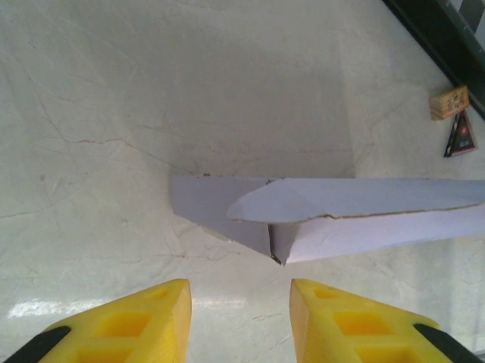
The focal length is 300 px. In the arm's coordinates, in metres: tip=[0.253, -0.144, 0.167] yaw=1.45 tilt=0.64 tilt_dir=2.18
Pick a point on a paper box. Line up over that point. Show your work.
Paper box: pixel (292, 219)
Where the gripper would land: (142, 222)
Error right in the image ~ 0.015 m
Error up in the image ~ 0.022 m
Image right, in the arm's axes = (cos(yaw), sin(yaw)) = (cos(1.45), sin(1.45)) = (0.121, 0.993)
Image up, in the arm's axes = (-sin(yaw), cos(yaw)) = (-0.993, 0.121)
Move = error right * image right + error up * image up = 0.015 * (0.121, 0.993) + 0.022 * (-0.993, 0.121) = (-0.020, 0.018) m
New position = tip + move = (0.253, -0.144) + (-0.020, 0.018) = (0.233, -0.126) m
Distance to move = sqrt((-0.020)**2 + 0.018**2) = 0.027 m
Lined up before moving (within 0.02 m)? 0.027 >= 0.02, so no
